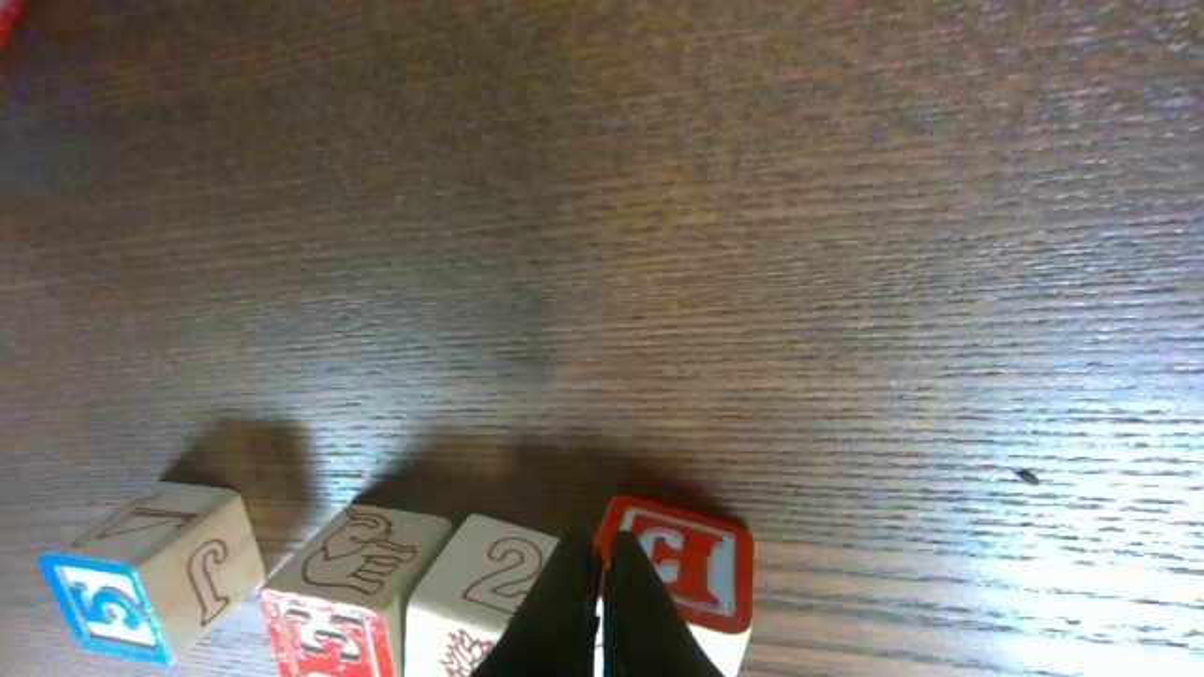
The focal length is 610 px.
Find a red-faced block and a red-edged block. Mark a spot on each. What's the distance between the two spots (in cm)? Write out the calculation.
Red-faced block: pixel (700, 546), depth ≈ 11.7 cm
Red-edged block: pixel (328, 636), depth ≈ 12.4 cm
Difference in the image plane ≈ 7.8 cm
Depth difference = 12.4 - 11.7 = 0.7 cm
Straight-line distance = √(difference in the image plane² + depth difference²) = √(7.8² + 0.7²) = 7.8 cm
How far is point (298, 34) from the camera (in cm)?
11.5
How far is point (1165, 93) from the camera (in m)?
0.086
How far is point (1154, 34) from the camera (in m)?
0.084
